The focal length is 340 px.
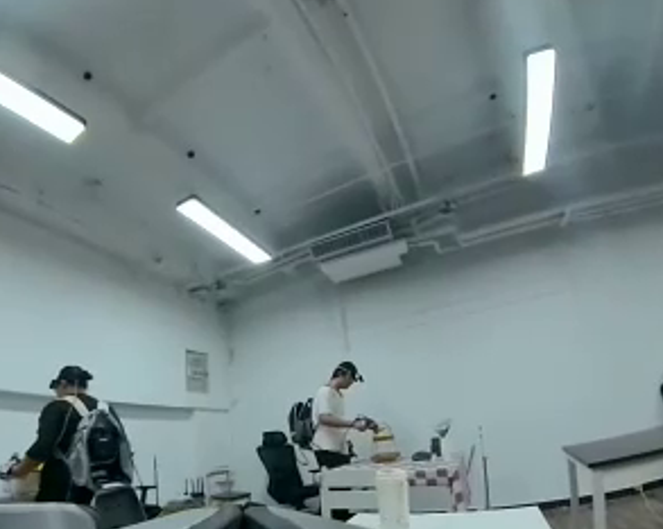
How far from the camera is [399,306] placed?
414.7 cm

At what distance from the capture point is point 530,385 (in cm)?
331.6

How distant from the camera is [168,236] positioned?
3578mm

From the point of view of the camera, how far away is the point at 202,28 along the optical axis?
1.99 meters

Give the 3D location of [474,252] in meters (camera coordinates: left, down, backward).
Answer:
(-1.684, -0.175, -4.089)

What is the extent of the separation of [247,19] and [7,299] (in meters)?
2.88

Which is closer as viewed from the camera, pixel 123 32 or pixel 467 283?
pixel 123 32

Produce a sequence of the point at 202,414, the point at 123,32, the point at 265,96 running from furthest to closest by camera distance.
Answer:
the point at 202,414 > the point at 265,96 > the point at 123,32

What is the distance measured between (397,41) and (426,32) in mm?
238

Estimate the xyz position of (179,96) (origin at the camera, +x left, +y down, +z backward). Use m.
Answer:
(1.041, -1.284, -2.274)

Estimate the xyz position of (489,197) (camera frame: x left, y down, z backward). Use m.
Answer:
(-1.853, -0.803, -4.030)

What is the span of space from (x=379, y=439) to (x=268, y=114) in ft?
9.68

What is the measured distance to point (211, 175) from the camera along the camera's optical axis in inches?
121.08

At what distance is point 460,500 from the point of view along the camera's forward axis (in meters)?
1.81

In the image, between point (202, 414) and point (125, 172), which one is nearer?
point (125, 172)

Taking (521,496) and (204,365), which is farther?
(204,365)

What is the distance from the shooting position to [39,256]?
2.44m

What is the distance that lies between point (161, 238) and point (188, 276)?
0.62 m

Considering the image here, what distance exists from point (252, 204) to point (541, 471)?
4.07m

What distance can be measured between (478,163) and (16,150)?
4.52m

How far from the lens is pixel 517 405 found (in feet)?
10.80

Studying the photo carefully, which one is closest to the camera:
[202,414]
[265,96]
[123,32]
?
[123,32]

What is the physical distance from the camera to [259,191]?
343.5cm
